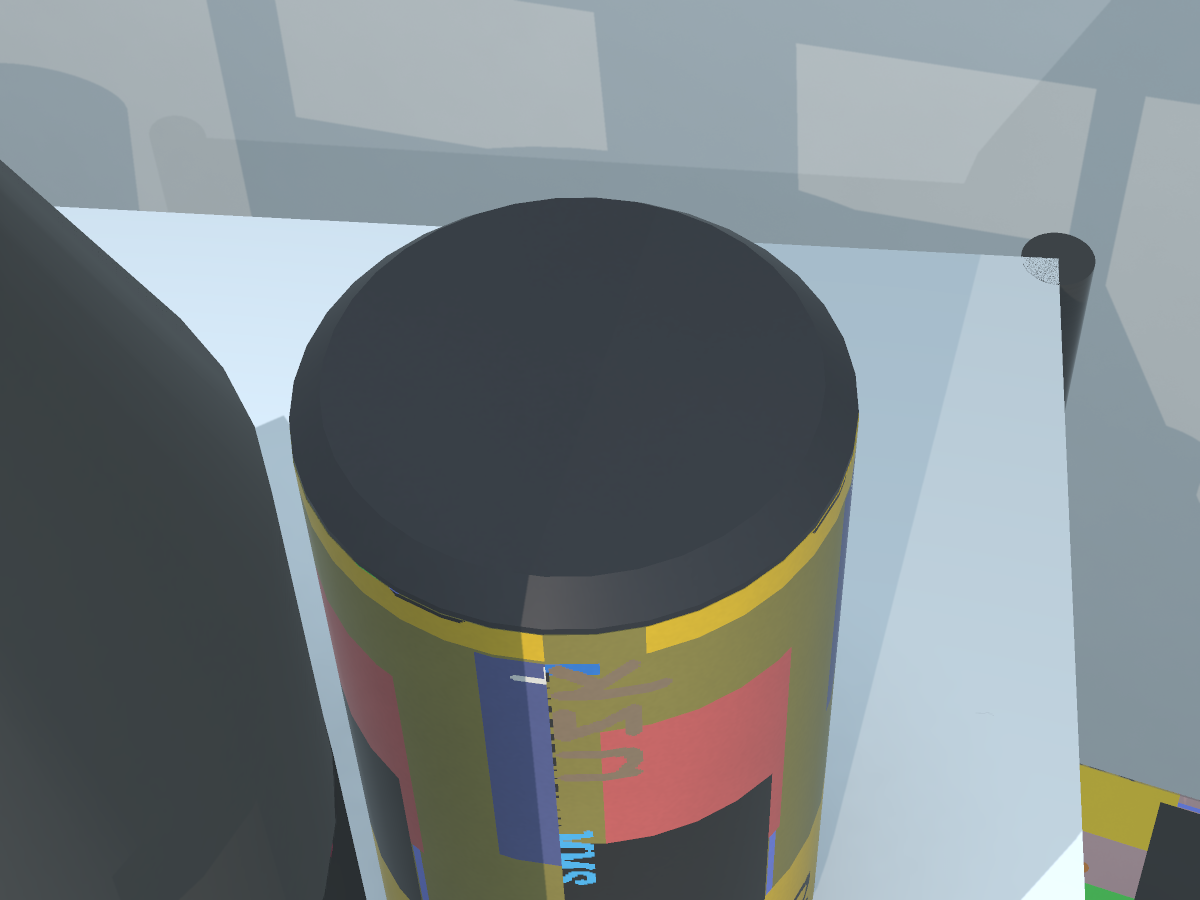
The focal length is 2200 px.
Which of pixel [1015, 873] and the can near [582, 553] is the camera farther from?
Pixel [1015, 873]

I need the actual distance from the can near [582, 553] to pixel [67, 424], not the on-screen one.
Roughly 10.5cm

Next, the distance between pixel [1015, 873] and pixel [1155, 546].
Roughly 67.1cm

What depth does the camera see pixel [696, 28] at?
Roughly 86.6cm

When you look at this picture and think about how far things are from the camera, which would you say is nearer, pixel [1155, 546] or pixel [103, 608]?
Pixel [103, 608]

